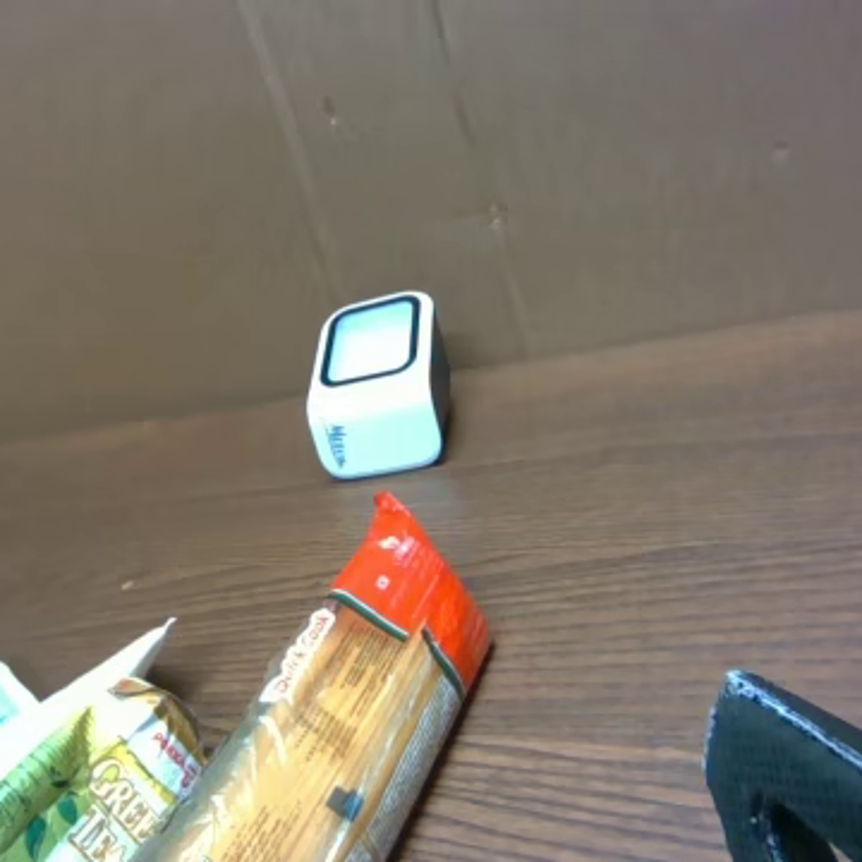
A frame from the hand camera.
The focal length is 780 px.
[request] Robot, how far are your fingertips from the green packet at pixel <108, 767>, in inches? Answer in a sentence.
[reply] The distance from the fingertips to the green packet at pixel <108, 767> is 10.4 inches.
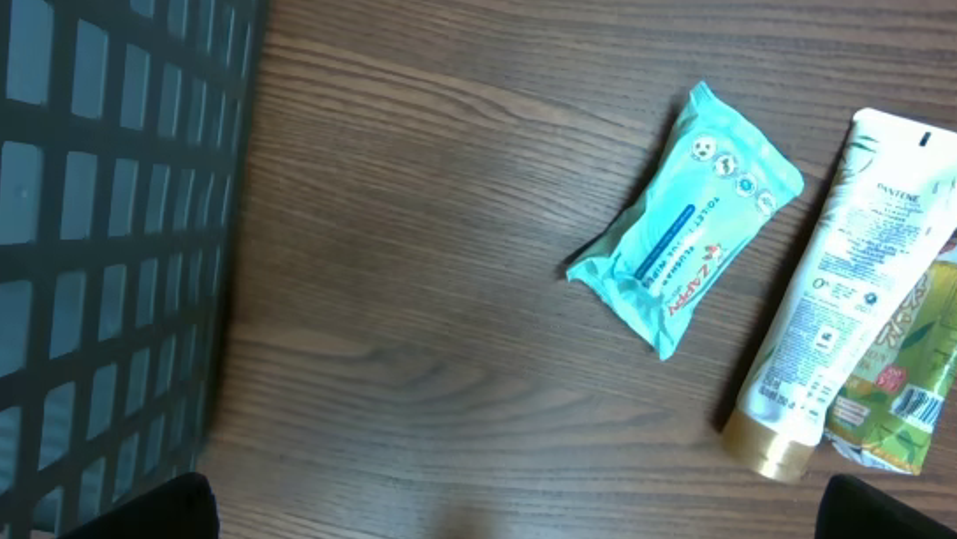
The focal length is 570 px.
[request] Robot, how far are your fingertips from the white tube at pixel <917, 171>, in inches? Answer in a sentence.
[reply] The distance from the fingertips to the white tube at pixel <917, 171> is 12.9 inches.
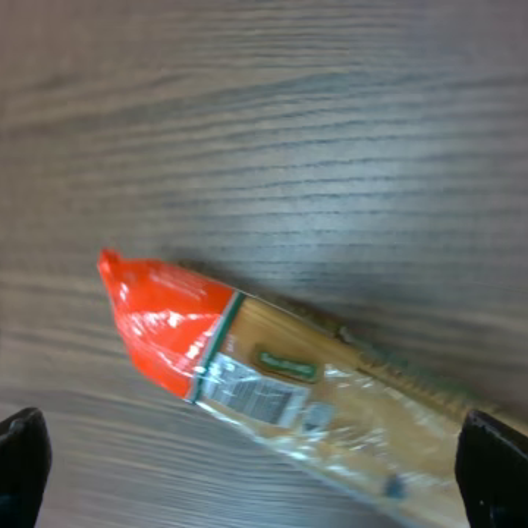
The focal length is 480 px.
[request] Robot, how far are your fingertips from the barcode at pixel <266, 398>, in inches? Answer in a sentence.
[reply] The distance from the fingertips to the barcode at pixel <266, 398> is 4.7 inches.
